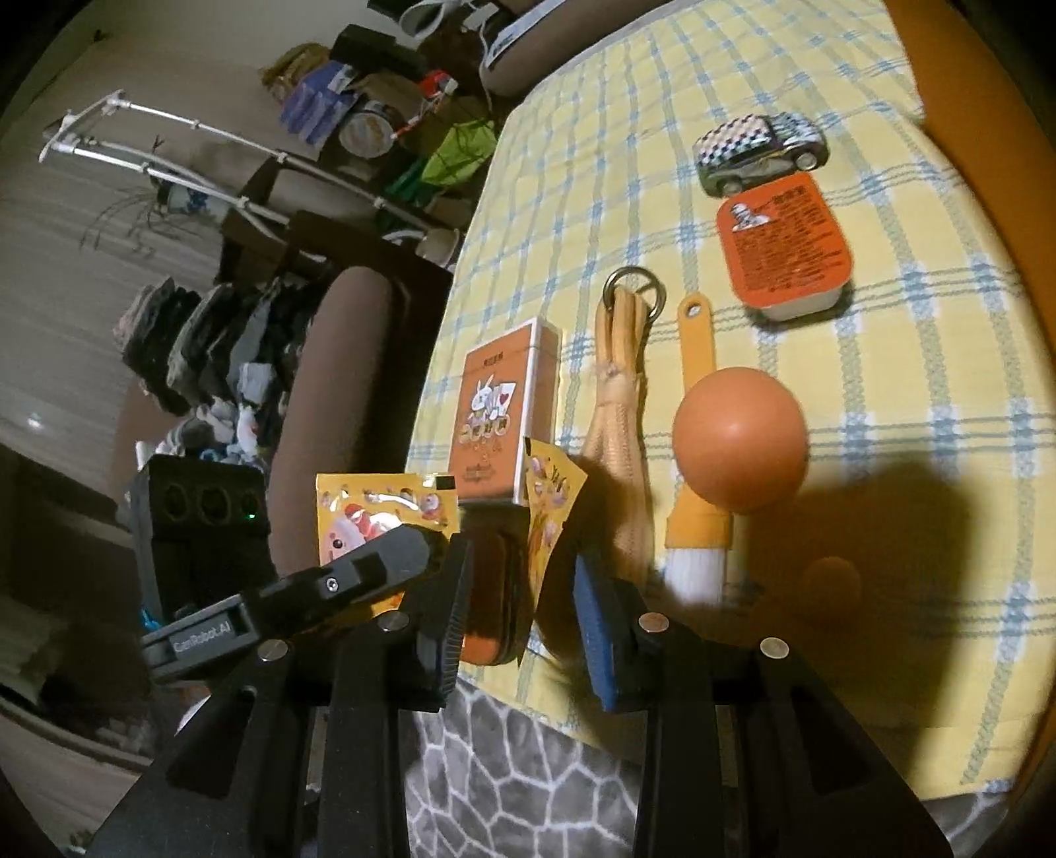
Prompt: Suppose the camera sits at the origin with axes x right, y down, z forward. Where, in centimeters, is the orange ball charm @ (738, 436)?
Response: (5.2, 0.0, 8.7)

